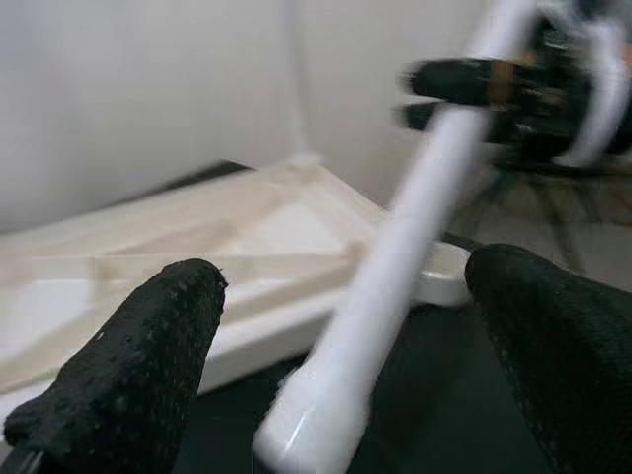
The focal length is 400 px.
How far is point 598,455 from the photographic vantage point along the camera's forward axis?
61mm

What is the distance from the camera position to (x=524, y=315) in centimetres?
7.6

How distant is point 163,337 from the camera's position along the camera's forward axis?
2.61 inches

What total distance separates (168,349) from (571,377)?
0.067 meters

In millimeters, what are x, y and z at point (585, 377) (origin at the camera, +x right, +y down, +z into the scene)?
(42, 21, 63)

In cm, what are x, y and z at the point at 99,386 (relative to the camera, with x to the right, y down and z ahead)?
(-3.1, 2.0, 5.6)

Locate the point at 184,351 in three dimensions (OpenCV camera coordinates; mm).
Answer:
(-25, 20, 73)

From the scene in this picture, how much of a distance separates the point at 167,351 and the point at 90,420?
1.6cm

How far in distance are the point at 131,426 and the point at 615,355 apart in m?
0.073

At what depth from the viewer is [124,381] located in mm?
57

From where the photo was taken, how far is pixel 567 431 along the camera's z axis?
0.067 m

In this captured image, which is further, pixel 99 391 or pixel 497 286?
pixel 497 286

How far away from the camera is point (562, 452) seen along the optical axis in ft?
0.224

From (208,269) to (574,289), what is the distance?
0.248 ft

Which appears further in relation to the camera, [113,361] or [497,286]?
[497,286]

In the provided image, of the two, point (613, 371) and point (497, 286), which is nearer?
point (613, 371)

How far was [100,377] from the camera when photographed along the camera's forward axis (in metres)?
0.057

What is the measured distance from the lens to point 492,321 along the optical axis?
3.49 inches

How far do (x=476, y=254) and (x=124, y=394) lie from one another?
0.082 m

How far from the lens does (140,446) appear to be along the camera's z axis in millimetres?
60

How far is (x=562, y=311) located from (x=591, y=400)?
1.5cm
